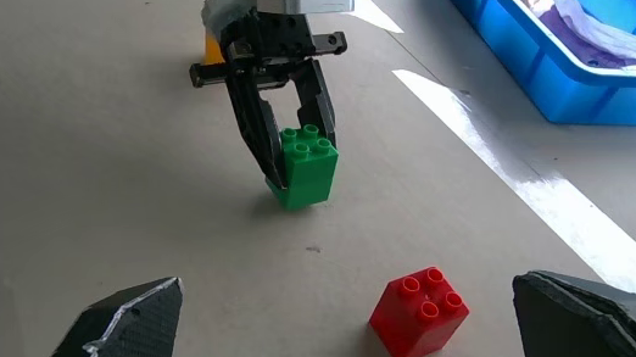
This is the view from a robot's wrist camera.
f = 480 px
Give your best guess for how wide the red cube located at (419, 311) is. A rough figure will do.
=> It measures about 0.04 metres.
